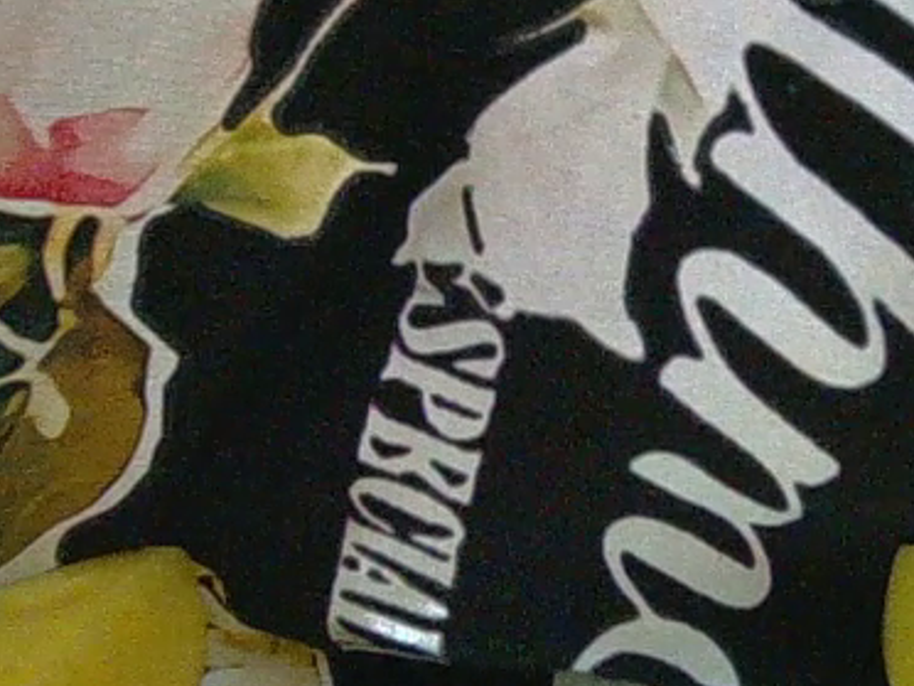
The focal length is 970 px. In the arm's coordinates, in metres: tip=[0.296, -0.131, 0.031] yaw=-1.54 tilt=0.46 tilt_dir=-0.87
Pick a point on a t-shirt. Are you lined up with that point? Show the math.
T-shirt: at (573, 131)
Where the gripper would land: (534, 592)
Gap right in the picture ≈ 0.001 m
Gap up in the picture ≈ 0.046 m
Picture right, in the arm's axes = (cos(yaw), sin(yaw)) = (cos(-1.54), sin(-1.54)) = (0.031, -1.000)
Picture up, in the arm's axes = (-sin(yaw), cos(yaw)) = (1.000, 0.031)
Move = gap right × picture right + gap up × picture up = 0.001 × (0.031, -1.000) + 0.046 × (1.000, 0.031) = (0.046, 0.000) m
New position = tip + move = (0.296, -0.131) + (0.046, 0.000) = (0.342, -0.131) m
Length of the move = √(0.046² + 0.000²) = 0.046 m
Lined up (within 0.02 m)? 0.046 ≥ 0.02, so no
